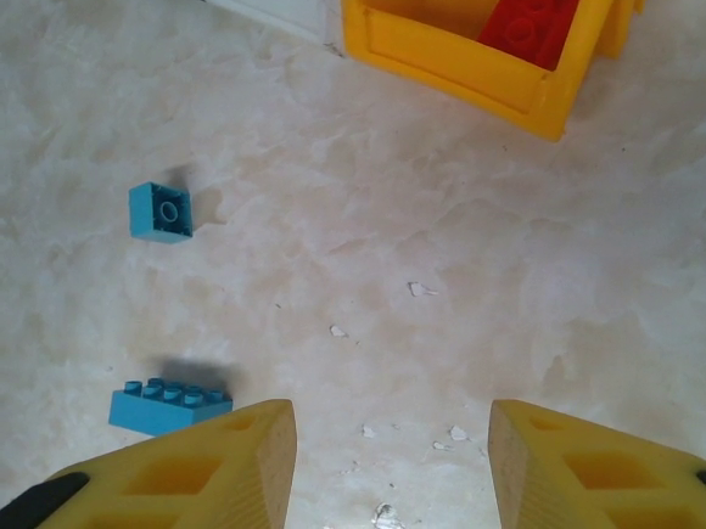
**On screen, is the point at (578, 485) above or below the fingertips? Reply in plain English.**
The point at (578, 485) appears below the fingertips in the photo.

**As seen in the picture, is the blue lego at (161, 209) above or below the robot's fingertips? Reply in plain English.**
The blue lego at (161, 209) appears above the robot's fingertips in the picture.

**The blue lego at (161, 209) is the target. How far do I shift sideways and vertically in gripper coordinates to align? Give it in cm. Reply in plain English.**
Move the gripper 14.1 centimetres left and 3.8 centimetres down.

